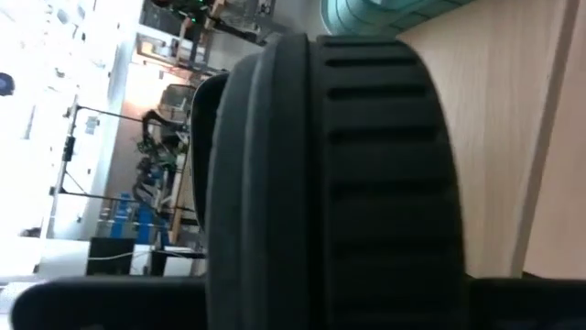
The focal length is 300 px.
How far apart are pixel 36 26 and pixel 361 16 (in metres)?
4.381

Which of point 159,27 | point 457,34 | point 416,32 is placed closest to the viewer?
point 457,34

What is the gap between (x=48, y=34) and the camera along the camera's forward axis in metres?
3.274

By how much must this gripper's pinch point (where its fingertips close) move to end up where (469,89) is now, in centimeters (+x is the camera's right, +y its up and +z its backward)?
(11.0, 7.3, -9.3)

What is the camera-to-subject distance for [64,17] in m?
3.327

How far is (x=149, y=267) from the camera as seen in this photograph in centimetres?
271.5

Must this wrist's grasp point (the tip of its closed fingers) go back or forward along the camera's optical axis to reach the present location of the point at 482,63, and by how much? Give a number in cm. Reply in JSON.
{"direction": "forward", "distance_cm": 8.5}

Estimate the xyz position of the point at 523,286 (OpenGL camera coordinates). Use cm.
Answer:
(2.8, -1.4, -3.5)

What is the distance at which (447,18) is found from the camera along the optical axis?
22.3 cm

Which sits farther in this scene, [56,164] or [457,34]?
[56,164]

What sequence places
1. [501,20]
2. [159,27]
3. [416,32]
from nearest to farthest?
[501,20] < [416,32] < [159,27]

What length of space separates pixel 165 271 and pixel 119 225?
668mm

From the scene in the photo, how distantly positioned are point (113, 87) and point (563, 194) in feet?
13.811

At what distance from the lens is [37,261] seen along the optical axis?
10.925 feet

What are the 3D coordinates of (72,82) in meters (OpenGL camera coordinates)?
(-2.567, 0.987, -3.387)

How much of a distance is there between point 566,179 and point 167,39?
4.243 m

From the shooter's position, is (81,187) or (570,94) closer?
(570,94)

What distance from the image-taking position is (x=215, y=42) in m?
3.893

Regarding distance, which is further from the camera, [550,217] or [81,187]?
[81,187]

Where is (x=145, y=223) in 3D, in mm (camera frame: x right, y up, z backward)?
(-1497, -555, -2946)

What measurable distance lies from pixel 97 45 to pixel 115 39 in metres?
0.211

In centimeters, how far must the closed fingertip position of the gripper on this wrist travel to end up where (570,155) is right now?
28.0

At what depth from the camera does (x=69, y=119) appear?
3405 millimetres

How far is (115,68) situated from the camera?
355.4cm

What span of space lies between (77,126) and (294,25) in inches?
106.68

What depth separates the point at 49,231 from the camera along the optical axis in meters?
3.378

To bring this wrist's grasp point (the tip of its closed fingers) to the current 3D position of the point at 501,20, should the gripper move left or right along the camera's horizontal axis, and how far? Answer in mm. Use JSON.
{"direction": "right", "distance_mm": 120}
